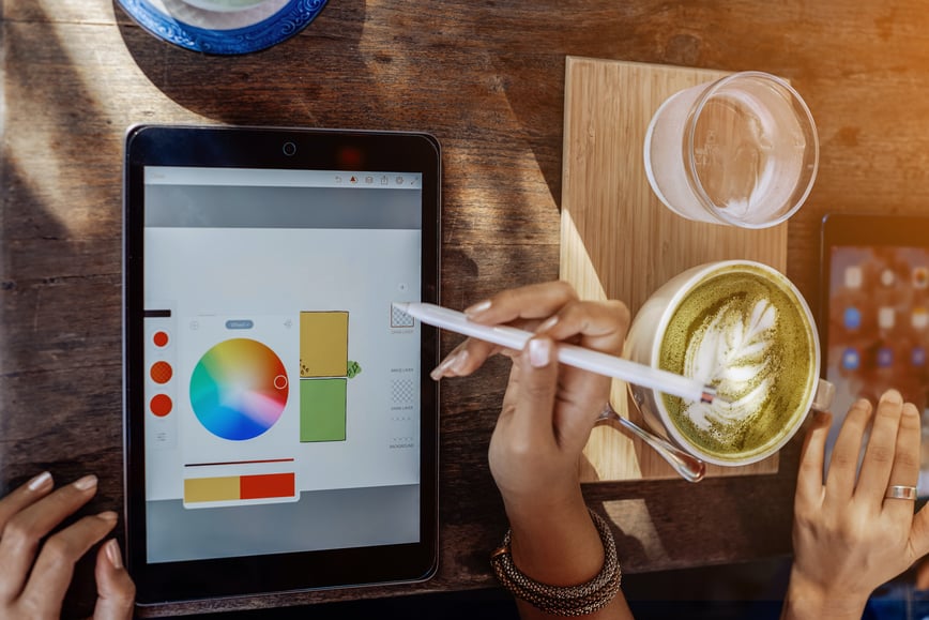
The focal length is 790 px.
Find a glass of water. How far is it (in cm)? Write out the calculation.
Location: (734, 150)
Edges: (646, 159), (818, 144)
Span in pixels = √((818 − 646)² + (159 − 144)²) = 173 px
Real span ≈ 8.9 cm
Depth = focal length × real span ÷ span in pixels = 790 × 8.9 ÷ 173 = 40.6 cm
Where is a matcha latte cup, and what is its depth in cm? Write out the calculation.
Location: (731, 359)
Edges: (699, 267), (763, 457)
Span in pixels = √((763 − 699)² + (457 − 267)²) = 200 px
Real span ≈ 9.9 cm
Depth = focal length × real span ÷ span in pixels = 790 × 9.9 ÷ 200 = 39.1 cm
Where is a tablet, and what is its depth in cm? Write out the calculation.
Location: (277, 360)
Edges: (274, 591), (284, 129)
Span in pixels = √((284 − 274)² + (591 − 129)²) = 462 px
Real span ≈ 22.8 cm
Depth = focal length × real span ÷ span in pixels = 790 × 22.8 ÷ 462 = 39.0 cm
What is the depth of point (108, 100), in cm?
38.5
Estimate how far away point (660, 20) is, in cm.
43.0
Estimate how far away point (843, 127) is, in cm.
45.3
